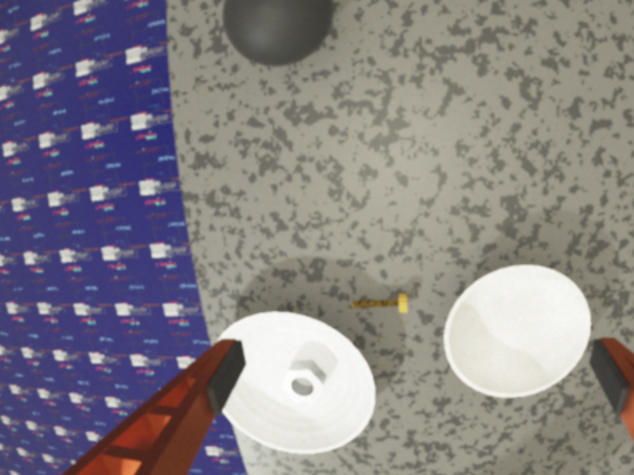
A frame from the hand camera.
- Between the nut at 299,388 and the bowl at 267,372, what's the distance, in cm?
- They're about 3.2 centimetres apart.
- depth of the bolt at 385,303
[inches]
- 14.3 inches.
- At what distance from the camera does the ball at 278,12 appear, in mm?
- Roughly 257 millimetres.
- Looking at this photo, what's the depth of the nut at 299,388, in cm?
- Approximately 39.8 centimetres.
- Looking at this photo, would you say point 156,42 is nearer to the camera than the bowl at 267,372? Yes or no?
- No.
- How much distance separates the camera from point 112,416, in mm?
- Roughly 1721 millimetres from the viewpoint.
